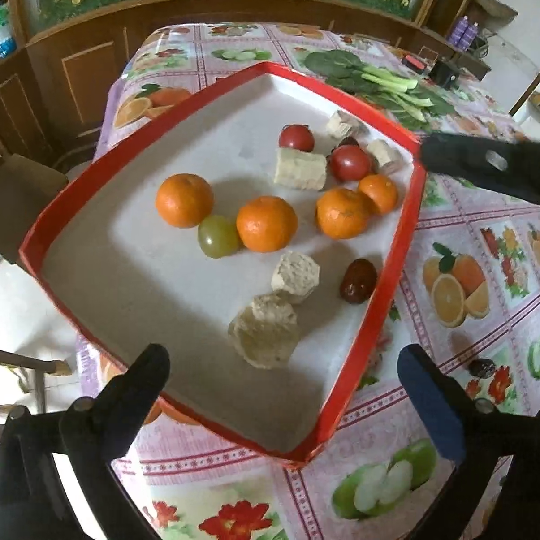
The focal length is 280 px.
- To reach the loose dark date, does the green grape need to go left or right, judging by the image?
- Right
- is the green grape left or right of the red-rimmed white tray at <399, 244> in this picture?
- Left
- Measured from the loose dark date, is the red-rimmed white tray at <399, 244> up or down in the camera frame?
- Up
